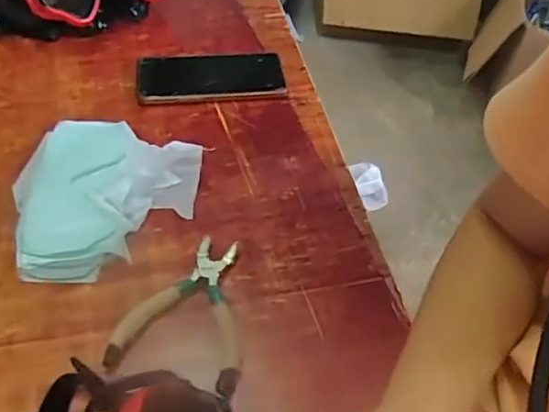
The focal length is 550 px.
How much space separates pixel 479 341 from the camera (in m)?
0.358

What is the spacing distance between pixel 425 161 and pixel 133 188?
124.9cm

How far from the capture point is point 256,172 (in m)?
0.523

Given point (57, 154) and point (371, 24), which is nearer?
point (57, 154)

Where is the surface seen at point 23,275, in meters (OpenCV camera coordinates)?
(-0.192, 0.053, 0.426)

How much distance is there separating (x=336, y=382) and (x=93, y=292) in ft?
0.650

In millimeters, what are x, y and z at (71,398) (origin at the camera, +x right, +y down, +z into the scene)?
(-133, 126, 364)

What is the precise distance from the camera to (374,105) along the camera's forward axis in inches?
67.99

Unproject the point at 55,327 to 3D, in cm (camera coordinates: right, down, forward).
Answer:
(-16.1, 8.9, 40.9)

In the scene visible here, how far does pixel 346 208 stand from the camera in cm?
49.0

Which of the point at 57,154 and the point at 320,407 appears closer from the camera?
the point at 320,407

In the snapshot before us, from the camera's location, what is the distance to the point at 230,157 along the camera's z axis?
0.534m

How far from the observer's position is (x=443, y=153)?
161.2 centimetres

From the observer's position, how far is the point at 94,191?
46.7 centimetres

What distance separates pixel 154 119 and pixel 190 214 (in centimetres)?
13.7

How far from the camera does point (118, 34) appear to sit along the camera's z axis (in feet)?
2.154

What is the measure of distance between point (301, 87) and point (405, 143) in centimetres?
108.2

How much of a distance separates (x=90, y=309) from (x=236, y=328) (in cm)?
11.3

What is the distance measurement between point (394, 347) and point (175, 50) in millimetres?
416

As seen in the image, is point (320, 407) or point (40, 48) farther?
point (40, 48)

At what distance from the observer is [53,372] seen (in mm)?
385

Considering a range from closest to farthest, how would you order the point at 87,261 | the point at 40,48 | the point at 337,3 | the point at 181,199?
1. the point at 87,261
2. the point at 181,199
3. the point at 40,48
4. the point at 337,3

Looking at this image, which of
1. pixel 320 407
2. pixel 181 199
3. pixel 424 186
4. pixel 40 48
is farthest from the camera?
pixel 424 186
